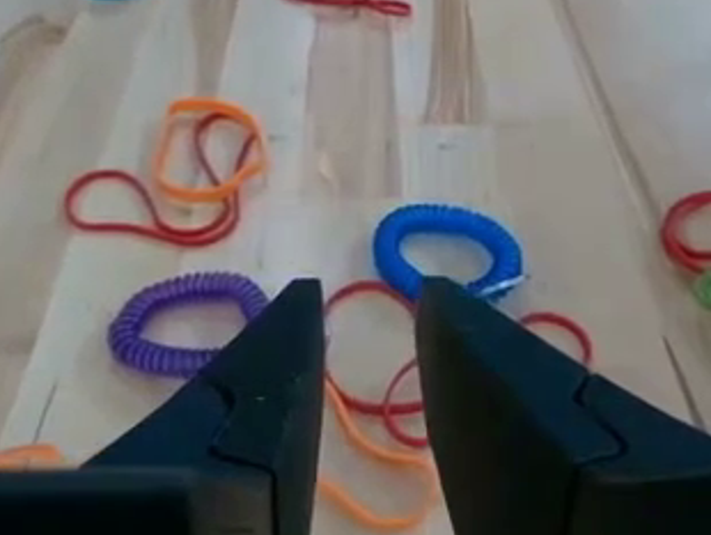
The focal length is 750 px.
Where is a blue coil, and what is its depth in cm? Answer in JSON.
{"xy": [425, 219], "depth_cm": 29.4}
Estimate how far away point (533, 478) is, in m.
0.068
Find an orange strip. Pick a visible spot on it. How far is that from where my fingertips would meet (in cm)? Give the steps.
Where the fingertips would meet: at (384, 322), depth ≈ 10.9 cm
Orange strip: at (196, 104), depth ≈ 35.5 cm
Ahead = object depth - fingertip depth = 35.5 - 10.9 = 24.6 cm
Right of the fingertips ≈ -6.5 cm
Down from the fingertips ≈ -6.1 cm
Distance = √(ahead² + right² + down²) = √(24.6² + (-6.5)² + (-6.1)²) = 26.2 cm
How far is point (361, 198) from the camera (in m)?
0.311
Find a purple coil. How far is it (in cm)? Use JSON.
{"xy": [202, 288], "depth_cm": 27.8}
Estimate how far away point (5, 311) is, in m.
0.274
